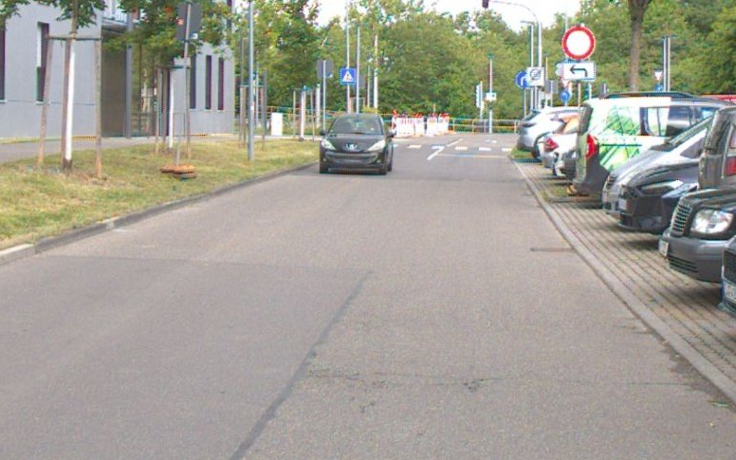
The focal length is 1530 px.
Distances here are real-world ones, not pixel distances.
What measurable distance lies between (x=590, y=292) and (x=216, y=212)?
957 cm

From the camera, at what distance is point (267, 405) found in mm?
8213

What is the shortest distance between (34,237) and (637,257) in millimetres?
6519

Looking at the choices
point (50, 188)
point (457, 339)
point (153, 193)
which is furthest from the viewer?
point (153, 193)

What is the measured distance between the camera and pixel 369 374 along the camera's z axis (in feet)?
30.4

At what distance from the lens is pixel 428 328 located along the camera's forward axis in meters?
11.3

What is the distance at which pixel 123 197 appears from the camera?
21.7m

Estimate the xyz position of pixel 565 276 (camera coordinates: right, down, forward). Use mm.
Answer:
(1971, 443, 15277)

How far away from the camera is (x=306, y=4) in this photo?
57.7m

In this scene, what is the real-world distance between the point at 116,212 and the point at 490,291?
7.22 meters

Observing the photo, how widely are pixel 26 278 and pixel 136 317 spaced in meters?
2.63

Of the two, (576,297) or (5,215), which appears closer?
(576,297)

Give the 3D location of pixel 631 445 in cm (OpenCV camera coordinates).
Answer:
(128, 100, 751)

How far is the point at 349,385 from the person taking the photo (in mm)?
8971

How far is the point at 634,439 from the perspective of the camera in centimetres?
772

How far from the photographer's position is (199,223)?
20.7 meters

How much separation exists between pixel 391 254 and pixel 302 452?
9.89m

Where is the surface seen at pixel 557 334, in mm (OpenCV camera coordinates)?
(1382, 727, 11230)

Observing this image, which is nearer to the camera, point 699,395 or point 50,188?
point 699,395

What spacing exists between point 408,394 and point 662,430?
61.6 inches

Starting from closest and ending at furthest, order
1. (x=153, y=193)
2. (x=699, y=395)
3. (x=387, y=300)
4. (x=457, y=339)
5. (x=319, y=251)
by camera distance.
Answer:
(x=699, y=395) < (x=457, y=339) < (x=387, y=300) < (x=319, y=251) < (x=153, y=193)

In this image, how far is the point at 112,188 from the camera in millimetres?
22595

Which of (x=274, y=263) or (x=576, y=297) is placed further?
(x=274, y=263)
